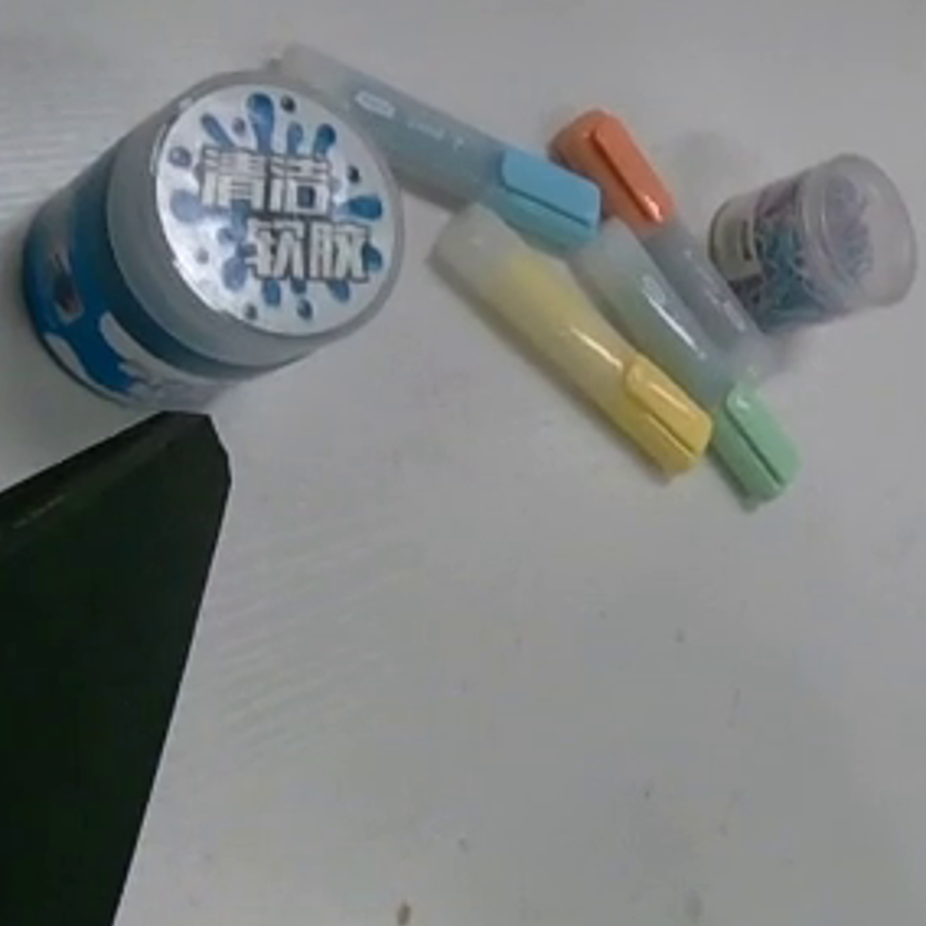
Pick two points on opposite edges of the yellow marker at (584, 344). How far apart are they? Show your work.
Actual size ≈ 11.5 cm
Endpoints: (449, 222), (703, 451)
Size in the image = √((703 − 449)² + (451 − 222)²) = 342 px
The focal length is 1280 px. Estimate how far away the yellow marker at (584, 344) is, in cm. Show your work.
Depth = focal length × actual size / size in the image = 1280 × 11.5 / 342 = 43.0 cm
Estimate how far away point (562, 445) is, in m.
0.412
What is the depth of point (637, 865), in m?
0.390
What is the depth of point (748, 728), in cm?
43.9
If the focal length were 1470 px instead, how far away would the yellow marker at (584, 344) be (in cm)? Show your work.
Depth = focal length × actual size / size in the image = 1470 × 11.5 / 342 = 49.4 cm
